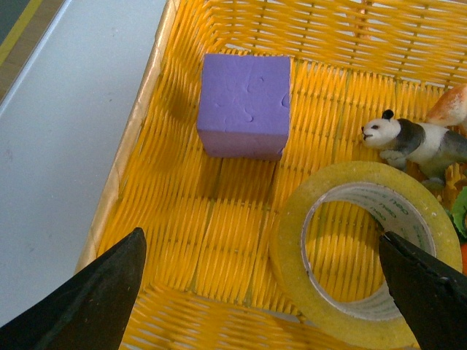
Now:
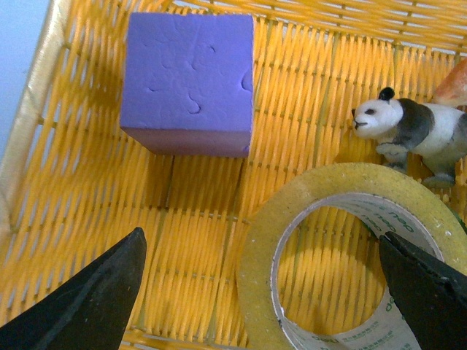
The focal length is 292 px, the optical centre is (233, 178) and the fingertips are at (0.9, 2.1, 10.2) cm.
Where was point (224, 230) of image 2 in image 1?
[260, 217]
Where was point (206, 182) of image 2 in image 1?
[246, 179]
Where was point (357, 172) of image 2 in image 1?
[365, 167]
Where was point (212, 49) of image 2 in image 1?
[261, 79]
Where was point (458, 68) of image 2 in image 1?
[443, 97]
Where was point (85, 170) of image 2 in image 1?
[161, 165]
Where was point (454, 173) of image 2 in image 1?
[445, 178]
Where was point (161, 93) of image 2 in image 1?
[226, 108]
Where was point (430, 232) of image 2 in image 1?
[420, 213]
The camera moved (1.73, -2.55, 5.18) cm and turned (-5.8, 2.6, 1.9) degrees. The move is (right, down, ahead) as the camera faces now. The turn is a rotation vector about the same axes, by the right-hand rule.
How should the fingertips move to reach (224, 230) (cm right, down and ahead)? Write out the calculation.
Match in image 1: (260, 217)
Lens distortion: small
Without the rotation = (260, 217) rotated by (5.8, -2.6, -1.9) degrees = (247, 186)
Parallax in y = 186 - 230 = -44 px
Pixels from centre = 186 - 178 = 8 px
Depth = (focal length * move down - pixels from centre * move ahead) / parallax = (292 * (-2.55) - 8 * 5.18) / (-44) = (-744.6 - 41.44) / (-44) = -786.04 / (-44) = 17.9 cm
Right of the camera = (x - centre x) * depth / focal length = (224 - 233) * 17.9 / 292 = -0.6 cm
Down from the camera = (y - centre y) * depth / focal length = (230 - 178) * 17.9 / 292 = 3.2 cm
Offset = (right, down, depth) - fingertips = (-0.6, 3.2, 17.9) - (0.9, 2.1, 10.2) = (-1.5, 1.1, 7.7) cm
Between the fingers? no
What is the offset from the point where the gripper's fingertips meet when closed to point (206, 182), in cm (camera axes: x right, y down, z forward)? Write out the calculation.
Match in image 1: (246, 179)
Lens distortion: small
Without the rotation = (246, 179) rotated by (5.8, -2.6, -1.9) degrees = (232, 149)
Parallax in y = 149 - 182 = -33 px
Pixels from centre = 149 - 178 = -29 px
Depth = (focal length * move down - pixels from centre * move ahead) / parallax = (292 * (-2.55) - (-29) * 5.18) / (-33) = (-744.6 - (-150.22)) / (-33) = -594.38 / (-33) = 18.0 cm
Right of the camera = (x - centre x) * depth / focal length = (206 - 233) * 18.0 / 292 = -1.7 cm
Down from the camera = (y - centre y) * depth / focal length = (182 - 178) * 18.0 / 292 = 0.2 cm
Offset = (right, down, depth) - fingertips = (-1.7, 0.2, 18.0) - (0.9, 2.1, 10.2) = (-2.6, -1.9, 7.8) cm
Between the fingers? no
